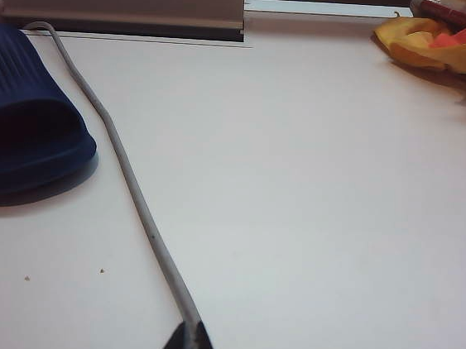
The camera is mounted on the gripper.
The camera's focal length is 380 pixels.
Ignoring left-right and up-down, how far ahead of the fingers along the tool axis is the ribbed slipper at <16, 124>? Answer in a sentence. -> Depth-wise, along the approach, the ribbed slipper at <16, 124> lies in front of the fingers by 20.6 centimetres.
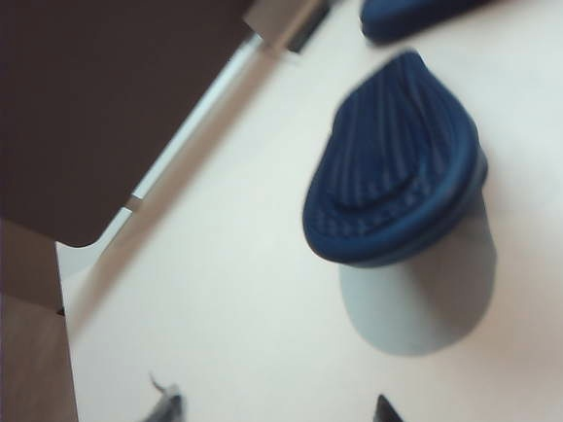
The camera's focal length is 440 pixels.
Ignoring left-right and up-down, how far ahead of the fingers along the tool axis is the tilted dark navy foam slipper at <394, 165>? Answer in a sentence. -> Depth-wise, along the approach, the tilted dark navy foam slipper at <394, 165> lies in front of the fingers by 15.5 centimetres.
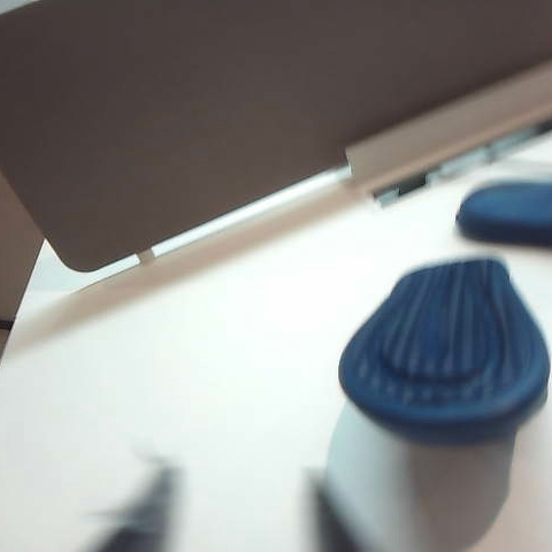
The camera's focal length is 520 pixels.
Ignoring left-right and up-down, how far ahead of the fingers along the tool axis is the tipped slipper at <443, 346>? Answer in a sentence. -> Depth-wise, along the approach, the tipped slipper at <443, 346> lies in front of the fingers by 16.6 centimetres.
